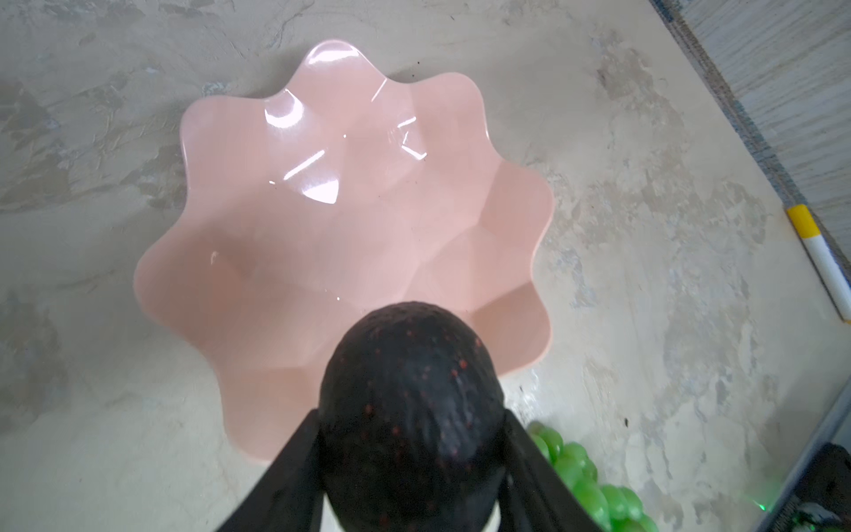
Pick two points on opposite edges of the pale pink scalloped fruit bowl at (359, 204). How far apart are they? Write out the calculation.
Real size ≈ 24.8 cm
Opposite edges: (141, 307), (523, 168)
Size in the image = sqrt((523 - 141)^2 + (307 - 168)^2) = 407 px
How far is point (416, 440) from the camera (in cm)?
6.4
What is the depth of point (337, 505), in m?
0.070
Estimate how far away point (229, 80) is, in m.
0.250
